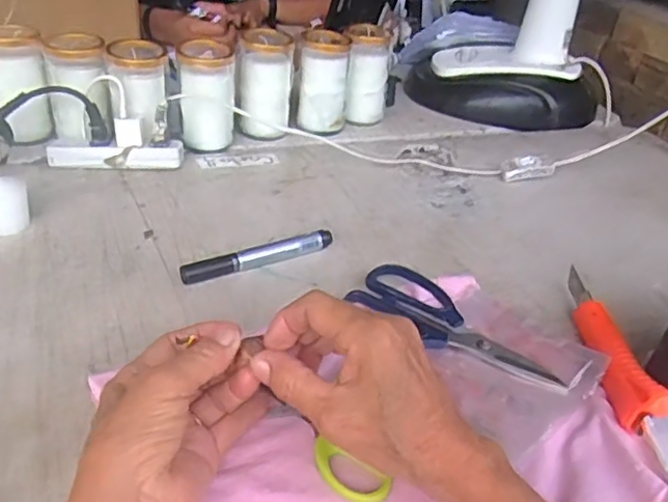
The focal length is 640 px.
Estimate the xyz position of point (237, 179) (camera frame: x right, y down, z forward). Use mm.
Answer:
(-103, -75, 680)

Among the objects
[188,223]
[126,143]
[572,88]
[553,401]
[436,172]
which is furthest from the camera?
[572,88]

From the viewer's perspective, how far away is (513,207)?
0.681 metres

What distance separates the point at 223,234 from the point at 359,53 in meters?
0.356

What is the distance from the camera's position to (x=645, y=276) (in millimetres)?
575

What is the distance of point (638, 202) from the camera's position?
716 mm

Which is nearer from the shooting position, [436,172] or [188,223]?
[188,223]

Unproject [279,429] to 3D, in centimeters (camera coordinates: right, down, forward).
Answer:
(-3.3, 10.9, 39.0)

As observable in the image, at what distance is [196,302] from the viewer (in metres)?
0.494

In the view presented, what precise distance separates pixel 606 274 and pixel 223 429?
0.393 metres

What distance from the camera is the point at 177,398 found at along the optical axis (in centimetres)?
30.1

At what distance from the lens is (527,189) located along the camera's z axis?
2.354ft

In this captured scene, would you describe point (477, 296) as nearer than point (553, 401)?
No

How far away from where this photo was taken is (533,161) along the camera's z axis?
2.414ft

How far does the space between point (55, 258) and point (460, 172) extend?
450mm

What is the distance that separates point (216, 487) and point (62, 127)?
525 mm

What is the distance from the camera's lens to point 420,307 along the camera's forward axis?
0.491 metres

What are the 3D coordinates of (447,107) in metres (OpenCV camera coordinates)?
(0.174, -0.220, 0.982)

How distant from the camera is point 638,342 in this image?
1.655ft

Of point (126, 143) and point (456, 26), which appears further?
point (456, 26)

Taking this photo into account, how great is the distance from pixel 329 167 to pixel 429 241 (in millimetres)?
175

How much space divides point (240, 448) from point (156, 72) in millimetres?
459

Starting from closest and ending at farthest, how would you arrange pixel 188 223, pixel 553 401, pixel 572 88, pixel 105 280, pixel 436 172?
pixel 553 401, pixel 105 280, pixel 188 223, pixel 436 172, pixel 572 88
